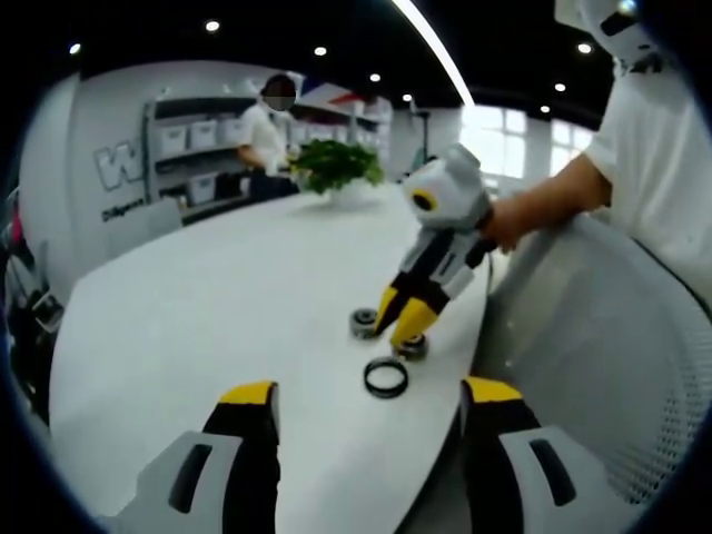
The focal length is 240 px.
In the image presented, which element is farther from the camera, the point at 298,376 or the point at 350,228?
the point at 350,228

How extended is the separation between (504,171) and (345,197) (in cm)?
452.7

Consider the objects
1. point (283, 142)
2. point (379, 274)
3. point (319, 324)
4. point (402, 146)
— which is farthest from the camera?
point (402, 146)

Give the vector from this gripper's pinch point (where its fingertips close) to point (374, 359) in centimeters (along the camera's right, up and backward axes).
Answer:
(0.8, -3.6, -12.9)

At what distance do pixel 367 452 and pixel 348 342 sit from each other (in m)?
0.14

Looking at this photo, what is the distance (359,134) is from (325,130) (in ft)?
2.98

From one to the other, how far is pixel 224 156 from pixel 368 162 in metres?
2.27

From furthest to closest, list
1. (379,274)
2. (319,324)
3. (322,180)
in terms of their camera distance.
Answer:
(322,180) > (379,274) > (319,324)

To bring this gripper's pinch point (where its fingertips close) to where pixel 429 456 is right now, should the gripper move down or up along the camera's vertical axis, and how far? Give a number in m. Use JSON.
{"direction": "down", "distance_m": 0.094}

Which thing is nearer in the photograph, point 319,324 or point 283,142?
point 319,324

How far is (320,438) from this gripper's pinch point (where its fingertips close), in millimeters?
105

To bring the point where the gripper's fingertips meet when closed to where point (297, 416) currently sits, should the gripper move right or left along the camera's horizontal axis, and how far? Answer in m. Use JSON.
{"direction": "left", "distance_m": 0.065}

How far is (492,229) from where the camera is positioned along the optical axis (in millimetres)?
232

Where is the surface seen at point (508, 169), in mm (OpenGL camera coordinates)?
(2947, 2090, -3822)

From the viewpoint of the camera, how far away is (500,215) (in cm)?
23.2

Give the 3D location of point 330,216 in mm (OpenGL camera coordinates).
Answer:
(-121, 206, -848)

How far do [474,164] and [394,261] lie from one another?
30.7 cm

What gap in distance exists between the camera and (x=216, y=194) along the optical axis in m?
1.96

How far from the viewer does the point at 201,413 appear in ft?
0.54

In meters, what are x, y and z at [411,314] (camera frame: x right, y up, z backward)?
(0.043, -0.038, -0.212)

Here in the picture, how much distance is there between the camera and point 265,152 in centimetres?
127.8

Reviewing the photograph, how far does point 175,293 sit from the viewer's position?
36.5 cm

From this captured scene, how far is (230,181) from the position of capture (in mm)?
1978

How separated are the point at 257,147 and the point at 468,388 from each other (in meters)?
1.60

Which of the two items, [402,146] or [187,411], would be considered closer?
[187,411]

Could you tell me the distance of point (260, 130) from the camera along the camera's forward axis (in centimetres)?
119.6

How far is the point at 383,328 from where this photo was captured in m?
0.25
